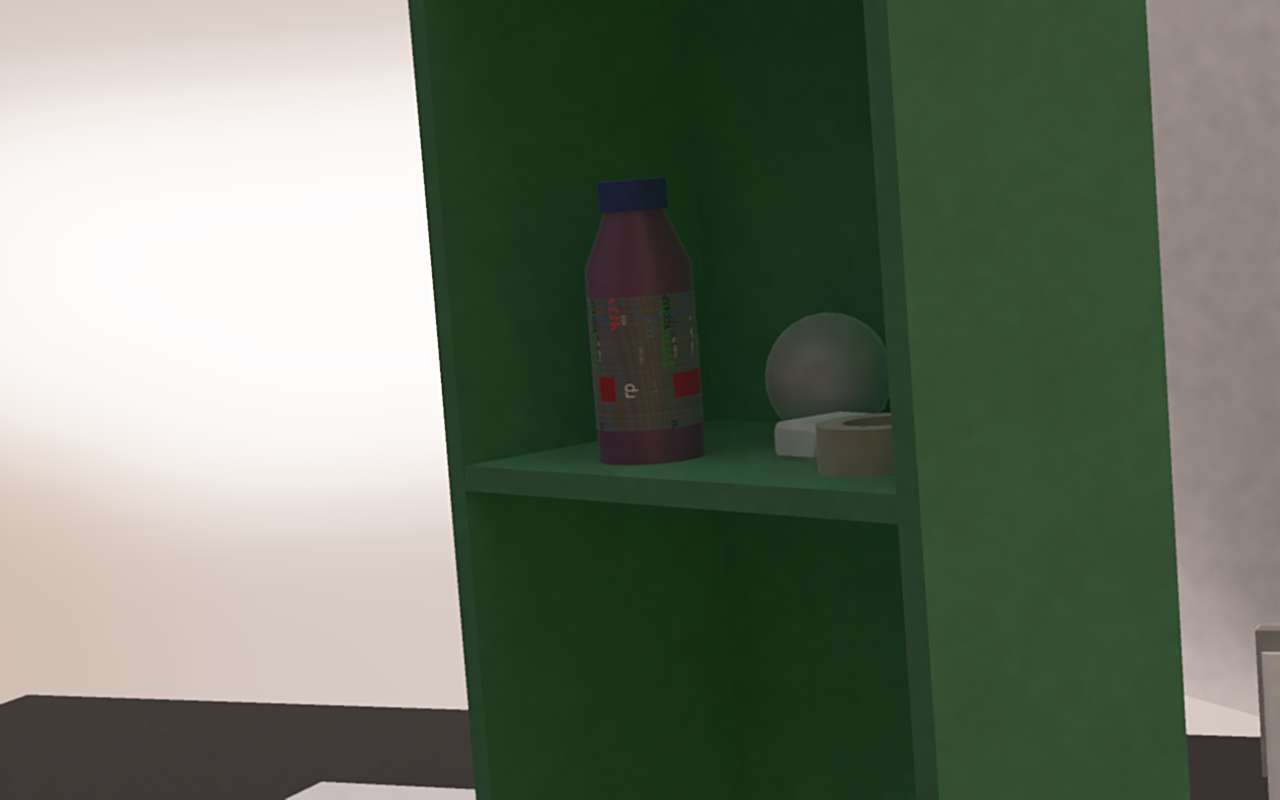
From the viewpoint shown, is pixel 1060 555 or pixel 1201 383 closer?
pixel 1060 555

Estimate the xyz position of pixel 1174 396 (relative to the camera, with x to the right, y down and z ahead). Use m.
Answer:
(1.294, -0.008, 6.056)

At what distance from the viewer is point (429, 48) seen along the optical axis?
1.11 metres

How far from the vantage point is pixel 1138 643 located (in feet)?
3.38

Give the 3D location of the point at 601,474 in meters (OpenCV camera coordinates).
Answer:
(-0.016, 0.032, 1.063)

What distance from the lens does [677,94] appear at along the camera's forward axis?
1.21 metres

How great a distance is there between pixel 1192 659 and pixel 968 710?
209.56 inches

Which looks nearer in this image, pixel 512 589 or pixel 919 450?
pixel 919 450

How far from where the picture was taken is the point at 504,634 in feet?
3.76

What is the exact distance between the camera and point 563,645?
117.2 cm

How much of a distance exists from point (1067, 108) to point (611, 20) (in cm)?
27.5

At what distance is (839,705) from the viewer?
1.20 m

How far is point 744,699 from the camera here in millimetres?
1246

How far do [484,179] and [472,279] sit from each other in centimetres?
4.6

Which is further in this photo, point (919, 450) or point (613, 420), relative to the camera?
point (613, 420)

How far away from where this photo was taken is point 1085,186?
1.00 meters

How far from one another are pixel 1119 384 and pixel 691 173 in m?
0.29
